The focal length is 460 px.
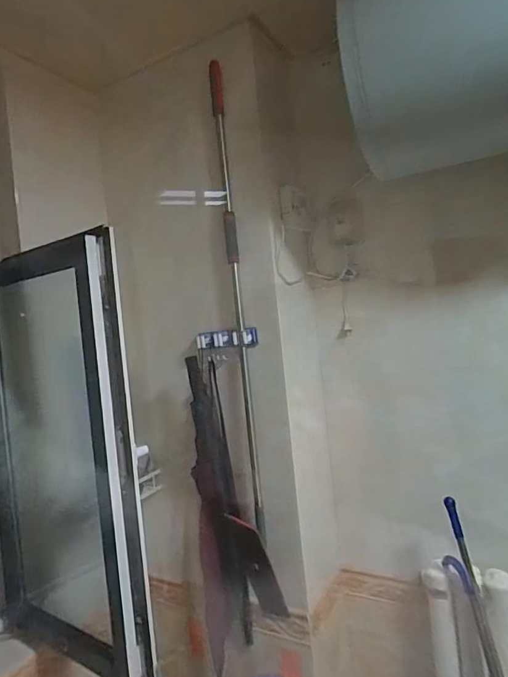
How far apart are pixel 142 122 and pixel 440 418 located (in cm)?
136.4

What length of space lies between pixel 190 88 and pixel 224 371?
0.831 metres

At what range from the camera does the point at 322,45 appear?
4.103 ft

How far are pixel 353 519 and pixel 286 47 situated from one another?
1427 millimetres

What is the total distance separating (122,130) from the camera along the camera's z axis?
1398 millimetres

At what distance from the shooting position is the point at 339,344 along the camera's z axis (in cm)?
140.8

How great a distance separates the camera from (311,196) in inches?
55.02

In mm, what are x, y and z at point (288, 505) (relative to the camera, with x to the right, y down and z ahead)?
(93, 445, 1244)

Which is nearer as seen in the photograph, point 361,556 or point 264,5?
point 264,5

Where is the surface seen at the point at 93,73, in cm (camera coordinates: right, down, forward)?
(-49.0, -81.0, 136.3)

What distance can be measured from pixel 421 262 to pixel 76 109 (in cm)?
125.6

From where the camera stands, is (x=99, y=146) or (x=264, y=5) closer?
(x=264, y=5)

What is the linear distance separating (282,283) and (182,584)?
953mm

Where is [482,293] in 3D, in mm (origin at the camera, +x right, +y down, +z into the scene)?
(709, -140, 1438)

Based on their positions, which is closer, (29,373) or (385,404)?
(29,373)

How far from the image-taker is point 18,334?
3.955ft

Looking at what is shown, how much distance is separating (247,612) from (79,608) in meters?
0.457

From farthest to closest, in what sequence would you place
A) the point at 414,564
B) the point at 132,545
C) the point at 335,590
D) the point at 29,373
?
the point at 335,590, the point at 414,564, the point at 29,373, the point at 132,545

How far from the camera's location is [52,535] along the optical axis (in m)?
1.215

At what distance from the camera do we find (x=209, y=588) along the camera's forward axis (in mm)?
1370

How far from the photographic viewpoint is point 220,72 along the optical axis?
1.231 meters

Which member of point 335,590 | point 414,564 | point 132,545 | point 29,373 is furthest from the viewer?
point 335,590

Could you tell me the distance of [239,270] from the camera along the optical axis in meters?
1.266
